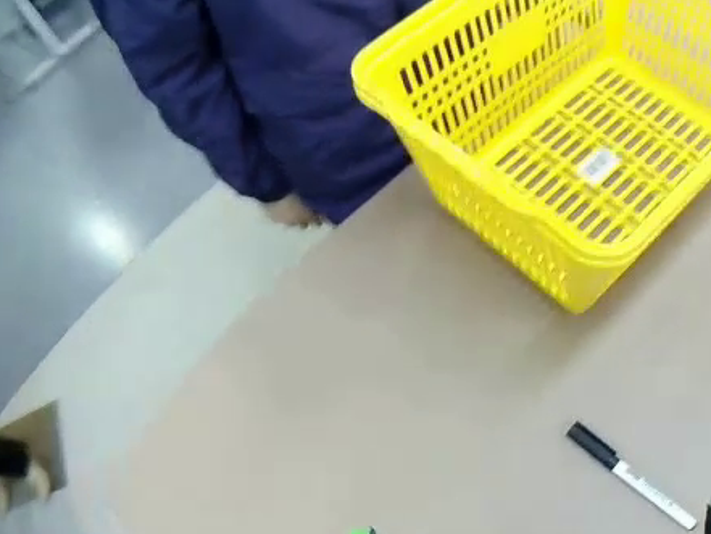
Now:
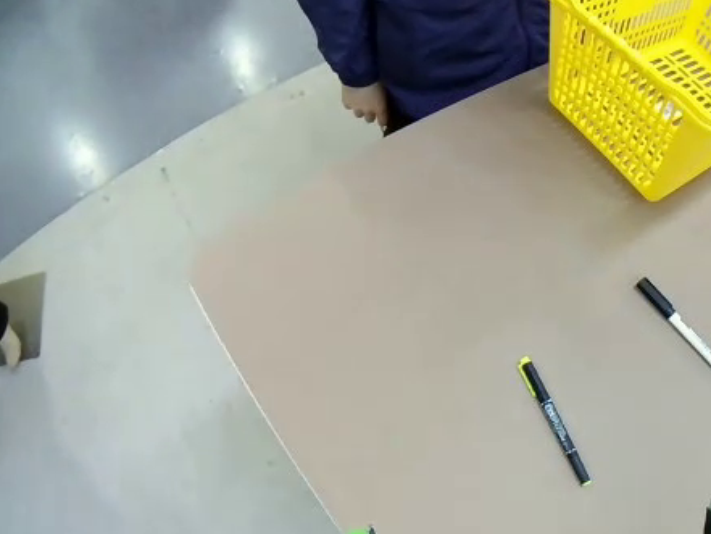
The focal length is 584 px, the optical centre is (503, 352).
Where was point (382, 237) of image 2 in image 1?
[269, 429]
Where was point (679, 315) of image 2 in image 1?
[625, 464]
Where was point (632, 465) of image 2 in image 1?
out of view
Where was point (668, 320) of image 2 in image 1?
[611, 471]
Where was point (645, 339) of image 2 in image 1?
[585, 501]
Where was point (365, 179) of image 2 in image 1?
[242, 357]
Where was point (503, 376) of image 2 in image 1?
out of view
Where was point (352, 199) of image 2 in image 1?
[232, 385]
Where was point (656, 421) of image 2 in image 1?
out of view
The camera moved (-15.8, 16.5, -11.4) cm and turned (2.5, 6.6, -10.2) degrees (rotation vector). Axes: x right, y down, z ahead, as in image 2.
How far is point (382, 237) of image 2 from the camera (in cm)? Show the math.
Match in image 1: (269, 429)
Lens distortion: too large to triangulate
Depth: about 58.8 cm
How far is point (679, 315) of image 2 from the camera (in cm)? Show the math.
Match in image 1: (625, 464)
Lens distortion: small
Corrected for the turn = (625, 464) rotated by (-2.5, -6.6, 10.2) degrees = (534, 503)
Disparity in y = 503 - 315 = 188 px
Pixels from centre = 503 - 352 = 151 px
Depth = (focal length * move down - pixels from centre * move ahead) / disparity = (584 * 16.5 - 151 * (-11.4)) / 188 = (9636 - (-1721.4)) / 188 = 11357.4 / 188 = 60.4 cm
